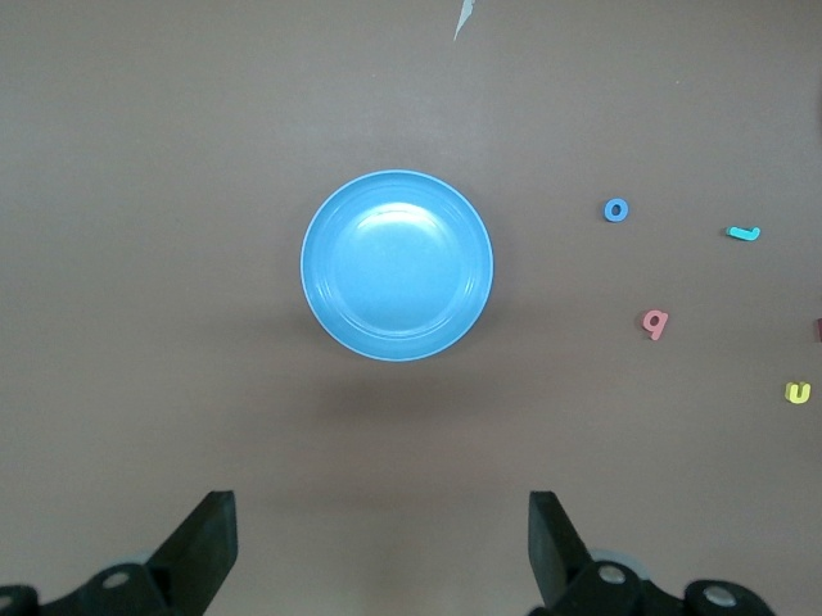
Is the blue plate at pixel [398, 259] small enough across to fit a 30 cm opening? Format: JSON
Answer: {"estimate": true}
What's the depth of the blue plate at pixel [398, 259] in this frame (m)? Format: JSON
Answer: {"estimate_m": 0.527}
